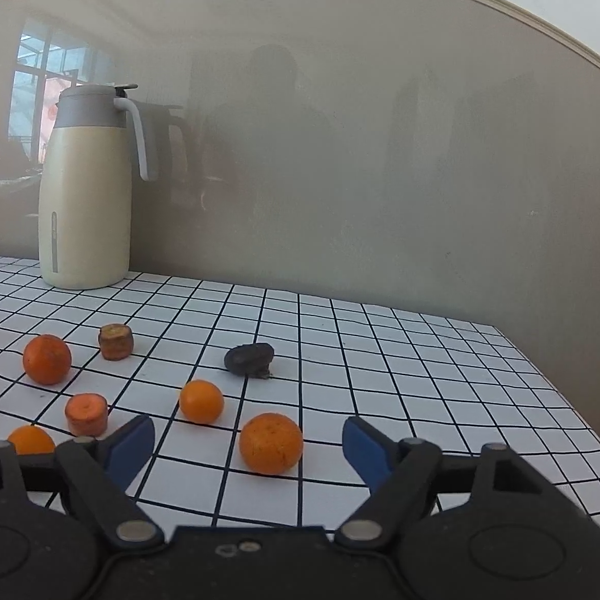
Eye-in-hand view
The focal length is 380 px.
Tell me how wide the small orange @ x=201, y=398 is. (Unit: cm) 3.1
